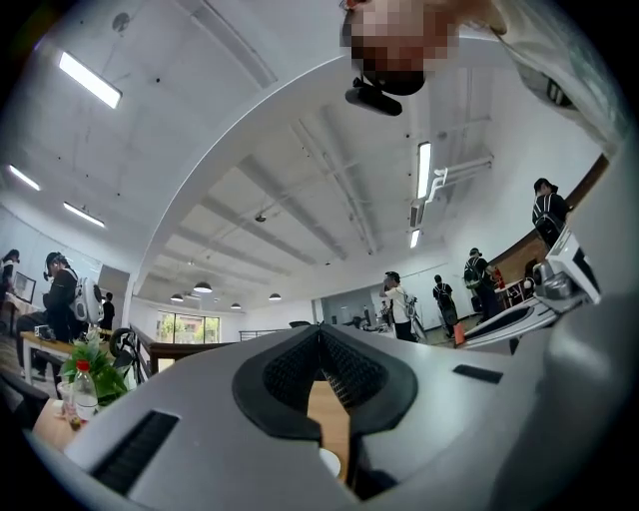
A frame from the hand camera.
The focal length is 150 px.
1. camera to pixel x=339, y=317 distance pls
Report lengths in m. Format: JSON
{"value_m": 5.874}
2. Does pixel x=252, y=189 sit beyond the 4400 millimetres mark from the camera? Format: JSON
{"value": false}
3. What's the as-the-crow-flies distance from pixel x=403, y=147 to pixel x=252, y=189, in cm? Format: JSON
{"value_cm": 296.0}
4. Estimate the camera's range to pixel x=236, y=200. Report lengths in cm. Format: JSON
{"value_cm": 299.2}
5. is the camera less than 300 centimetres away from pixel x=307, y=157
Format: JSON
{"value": true}
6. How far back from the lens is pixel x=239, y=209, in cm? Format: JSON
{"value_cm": 325.3}
